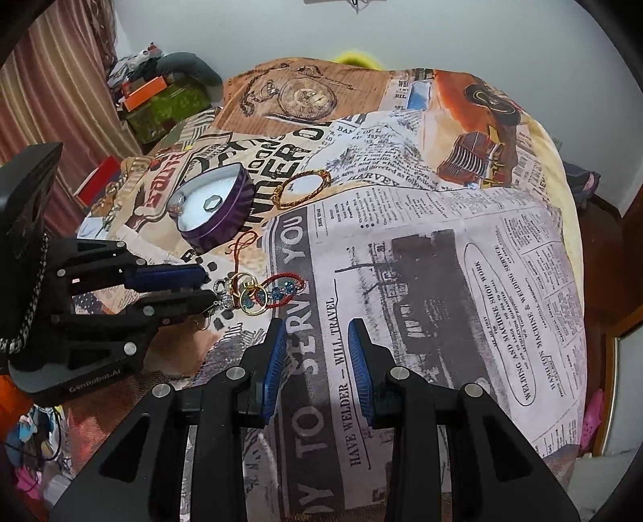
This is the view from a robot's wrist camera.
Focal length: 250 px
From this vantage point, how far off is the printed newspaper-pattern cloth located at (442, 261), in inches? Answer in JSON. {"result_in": 6.6}
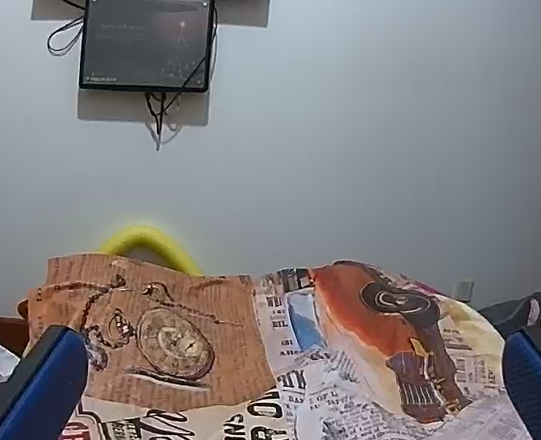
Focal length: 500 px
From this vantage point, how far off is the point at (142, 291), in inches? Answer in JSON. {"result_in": 31.7}
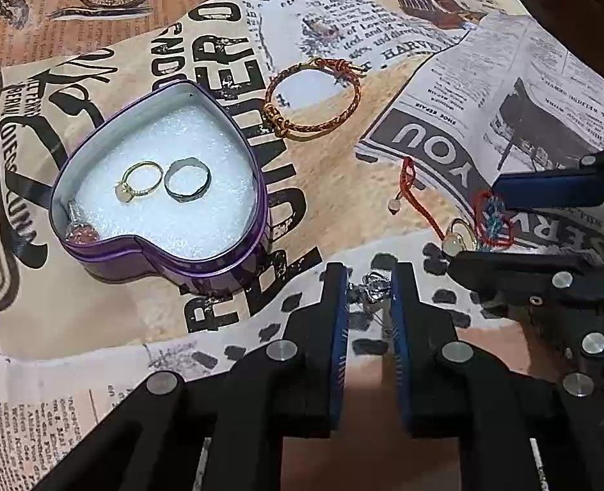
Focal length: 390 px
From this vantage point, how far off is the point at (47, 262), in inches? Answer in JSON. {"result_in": 6.8}
